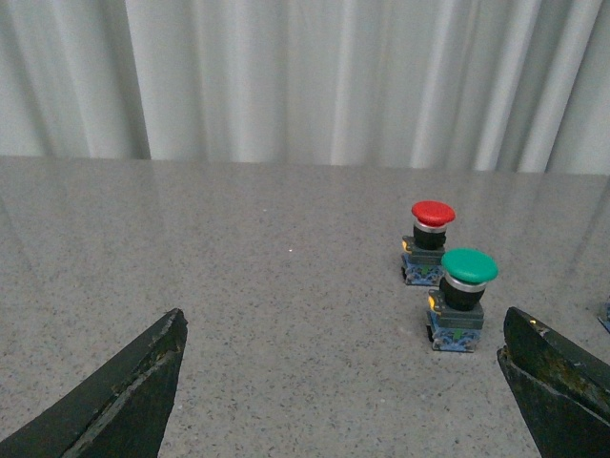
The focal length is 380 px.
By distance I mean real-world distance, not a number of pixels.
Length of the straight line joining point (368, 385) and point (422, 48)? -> Just about 0.537 meters.
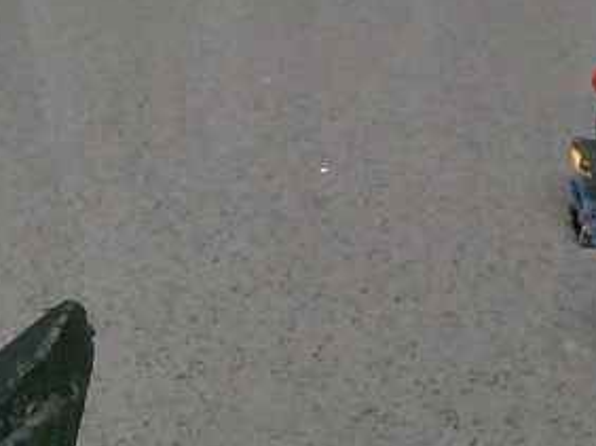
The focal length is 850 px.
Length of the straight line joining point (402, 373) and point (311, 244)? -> Just about 0.085 meters.
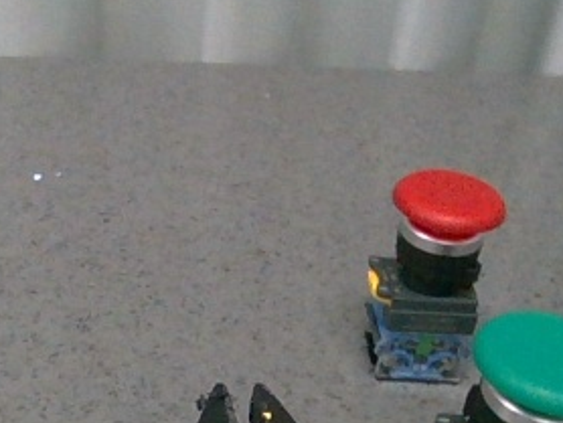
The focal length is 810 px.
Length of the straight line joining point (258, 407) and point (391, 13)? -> Just about 0.566 meters.
